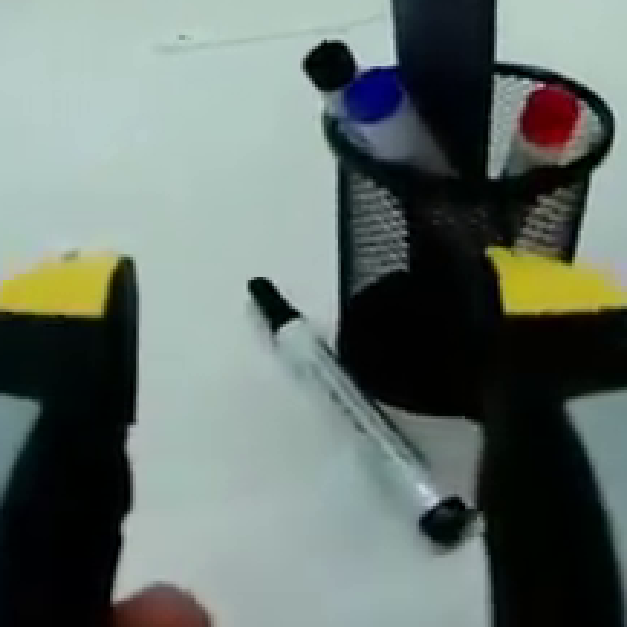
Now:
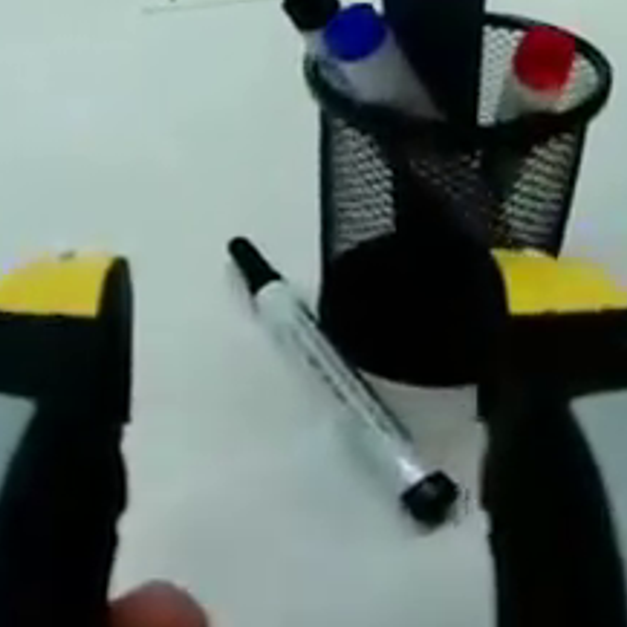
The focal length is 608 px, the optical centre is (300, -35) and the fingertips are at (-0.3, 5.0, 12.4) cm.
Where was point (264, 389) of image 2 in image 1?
[287, 424]
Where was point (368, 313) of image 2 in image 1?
[385, 348]
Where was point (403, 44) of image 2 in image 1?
[417, 105]
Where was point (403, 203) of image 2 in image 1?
[417, 248]
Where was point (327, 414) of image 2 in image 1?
[348, 445]
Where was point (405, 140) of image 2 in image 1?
[420, 193]
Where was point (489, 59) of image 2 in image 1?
[498, 116]
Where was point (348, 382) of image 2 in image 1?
[367, 414]
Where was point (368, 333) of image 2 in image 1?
[385, 367]
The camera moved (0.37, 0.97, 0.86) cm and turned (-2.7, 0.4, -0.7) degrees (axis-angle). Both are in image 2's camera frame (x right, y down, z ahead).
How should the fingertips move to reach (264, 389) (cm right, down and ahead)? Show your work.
In image 1: (287, 424)
Lens distortion: too large to triangulate
Depth by eye ≈ 15.6 cm
Right of the camera ≈ -1.1 cm
Down from the camera ≈ 13.3 cm
From the fingertips = (right, down, depth) - fingertips = (-1.1, 13.3, 15.6) - (-0.3, 5.0, 12.4) = (-0.8, 8.3, 3.2) cm
Is that point where the fingertips would close? no
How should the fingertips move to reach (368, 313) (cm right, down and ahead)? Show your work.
In image 1: (385, 348)
Lens distortion: too large to triangulate
Depth by eye ≈ 15.9 cm
Right of the camera ≈ 2.0 cm
Down from the camera ≈ 10.4 cm
From the fingertips = (right, down, depth) - fingertips = (2.0, 10.4, 15.9) - (-0.3, 5.0, 12.4) = (2.3, 5.4, 3.5) cm
Is that point where the fingertips would close? no
